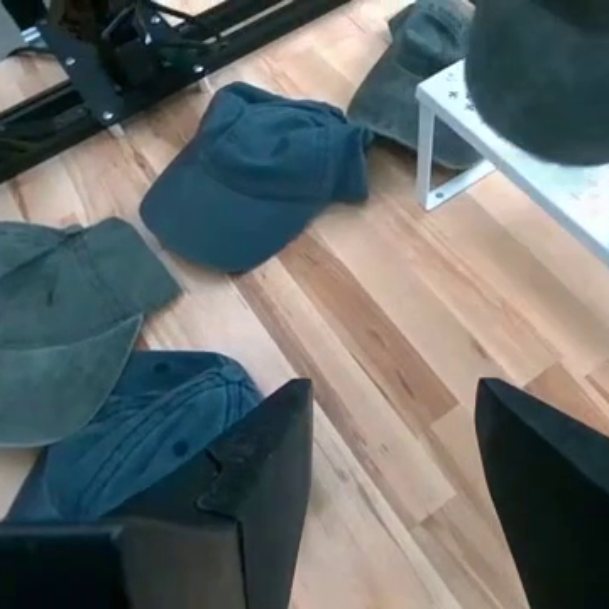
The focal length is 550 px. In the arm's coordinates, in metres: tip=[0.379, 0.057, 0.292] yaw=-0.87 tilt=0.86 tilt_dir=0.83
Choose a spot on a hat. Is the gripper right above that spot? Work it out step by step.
Hat: at (269, 161)
Spot straight below the gripper: (429, 539)
Error right in the picture: about -0.116 m
Error up in the picture: about 0.295 m
Picture right, in the arm's axes = (cos(yaw), sin(yaw)) = (cos(-0.87), sin(-0.87)) = (0.645, -0.764)
Picture up, in the arm's axes = (-sin(yaw), cos(yaw)) = (0.764, 0.645)
Move = error right * picture right + error up * picture up = -0.116 * (0.645, -0.764) + 0.295 * (0.764, 0.645) = (0.151, 0.279) m
Goal = tip + move = (0.379, 0.057) + (0.151, 0.279) = (0.530, 0.336) m
Distance to move = sqrt(0.151^2 + 0.279^2) = 0.317 m
Lined up (within 0.02 m)? 0.317 >= 0.02, so no
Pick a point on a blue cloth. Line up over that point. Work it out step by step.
Blue cloth: at (183, 395)
Spot straight below the gripper: (429, 539)
Error right in the picture: about -0.162 m
Error up in the picture: about 0.088 m
Picture right, in the arm's axes = (cos(yaw), sin(yaw)) = (cos(-0.87), sin(-0.87)) = (0.645, -0.764)
Picture up, in the arm's axes = (-sin(yaw), cos(yaw)) = (0.764, 0.645)
Move = error right * picture right + error up * picture up = -0.162 * (0.645, -0.764) + 0.088 * (0.764, 0.645) = (-0.037, 0.181) m
Goal = tip + move = (0.379, 0.057) + (-0.037, 0.181) = (0.342, 0.238) m
Distance to move = sqrt((-0.037)^2 + 0.181^2) = 0.185 m
Already lined up (within 0.02 m)? 0.185 >= 0.02, so no
